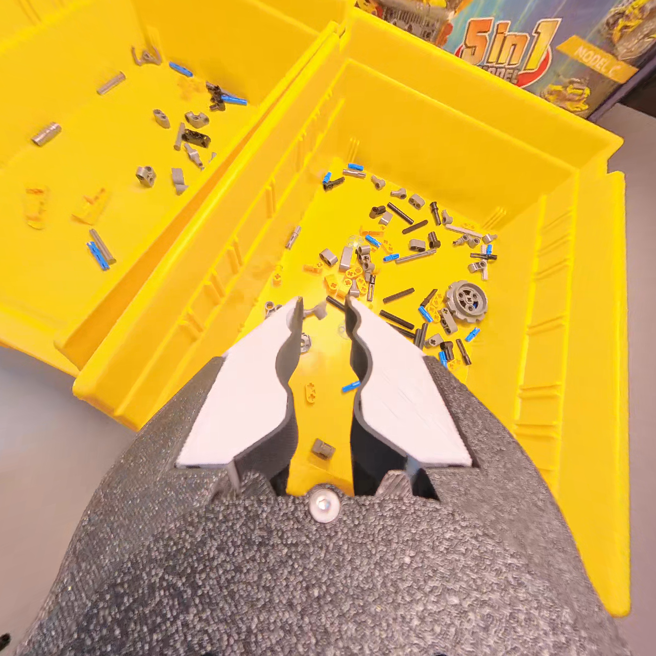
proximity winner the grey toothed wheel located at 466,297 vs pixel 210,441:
Pixel 210,441.
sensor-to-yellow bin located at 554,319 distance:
6.9in.
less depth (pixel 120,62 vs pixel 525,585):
Pixel 525,585.
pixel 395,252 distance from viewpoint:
9.9in.
